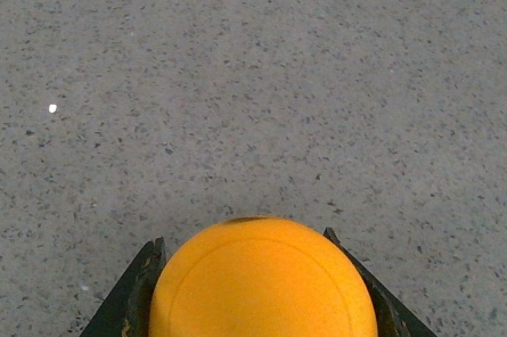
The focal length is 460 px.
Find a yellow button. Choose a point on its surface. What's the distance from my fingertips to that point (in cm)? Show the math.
Where the fingertips would meet: at (233, 250), depth ~ 10.2 cm
Yellow button: at (262, 325), depth ~ 7.1 cm
Forward = object depth - fingertip depth = 7.1 - 10.2 = -3.1 cm
Right of the fingertips ~ 0.2 cm
Down from the fingertips ~ 0.5 cm
Total distance = sqrt(forward**2 + right**2 + down**2) = sqrt((-3.1)**2 + 0.2**2 + 0.5**2) = 3.1 cm
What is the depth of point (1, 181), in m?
0.19
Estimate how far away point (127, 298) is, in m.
0.07
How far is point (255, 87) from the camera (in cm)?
23.2
